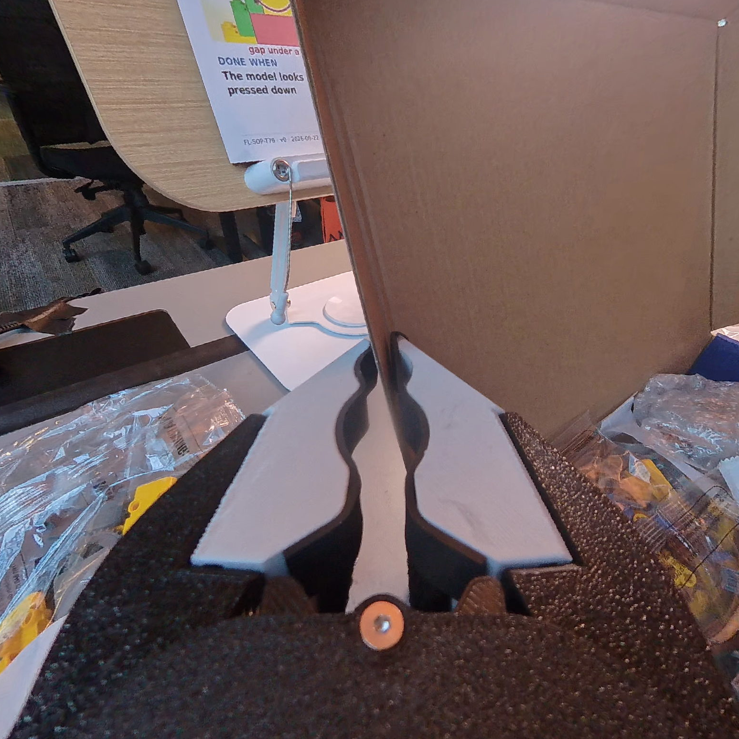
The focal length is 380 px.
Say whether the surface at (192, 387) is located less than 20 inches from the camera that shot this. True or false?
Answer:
True
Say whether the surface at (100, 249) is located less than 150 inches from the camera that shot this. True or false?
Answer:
True
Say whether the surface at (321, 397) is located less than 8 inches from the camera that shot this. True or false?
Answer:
True
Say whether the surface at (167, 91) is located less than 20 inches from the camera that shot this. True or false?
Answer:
True
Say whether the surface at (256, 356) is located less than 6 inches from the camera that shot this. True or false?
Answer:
False
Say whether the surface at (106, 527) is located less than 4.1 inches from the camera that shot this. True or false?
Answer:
False
